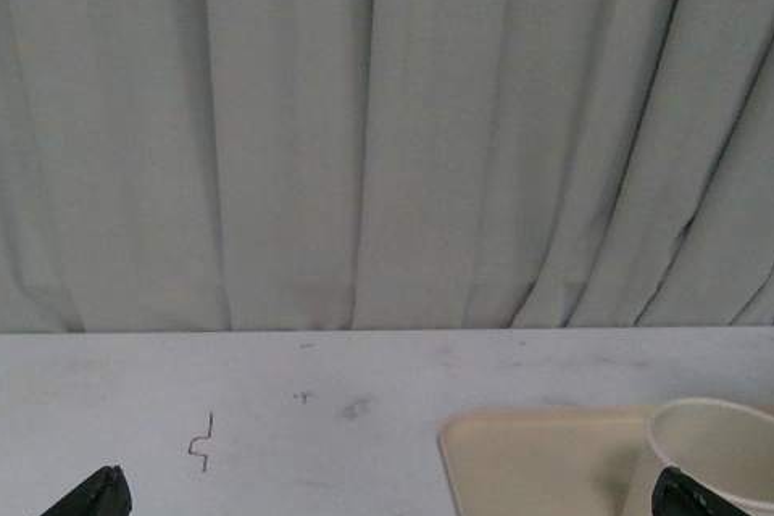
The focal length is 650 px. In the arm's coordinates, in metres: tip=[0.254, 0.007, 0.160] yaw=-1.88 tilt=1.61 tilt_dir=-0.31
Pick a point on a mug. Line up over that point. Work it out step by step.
Mug: at (750, 457)
Spot straight below the gripper: below the image
Gap right in the image ~ 0.258 m
Gap up in the image ~ 0.228 m
Image right, in the arm's axes = (cos(yaw), sin(yaw)) = (cos(-1.88), sin(-1.88)) = (-0.304, -0.953)
Image up, in the arm's axes = (-sin(yaw), cos(yaw)) = (0.953, -0.304)
Move = gap right * image right + gap up * image up = 0.258 * (-0.304, -0.953) + 0.228 * (0.953, -0.304) = (0.139, -0.315) m
Target = tip + move = (0.254, 0.007) + (0.139, -0.315) = (0.393, -0.308) m
Distance to move = sqrt(0.139**2 + (-0.315)**2) = 0.344 m
Already lined up (within 0.02 m)? 0.344 >= 0.02, so no
